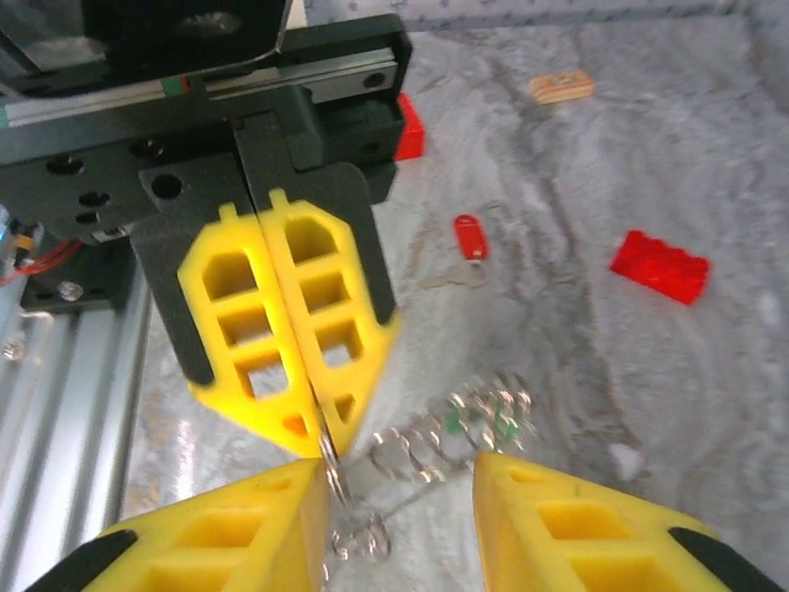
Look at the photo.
Give me the width of the red block at [660, 265], please.
[A] 72 mm
[B] 34 mm
[B]
Length of the straight line joining the red block at [660, 265] and the red key at [469, 237]?
[A] 71 mm
[B] 141 mm
[B]
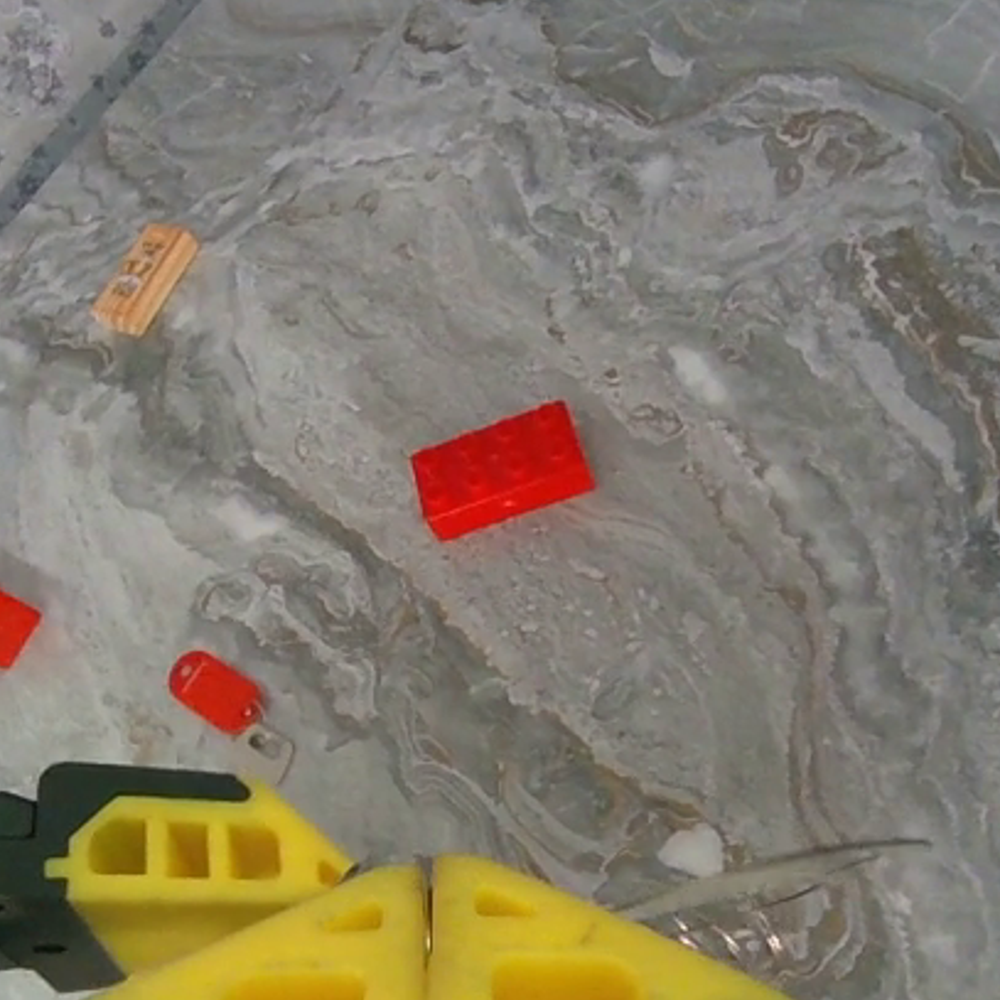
Give me the width of the red key at [212, 686], please.
[A] 24 mm
[B] 43 mm
[C] 13 mm
[D] 7 mm
[A]
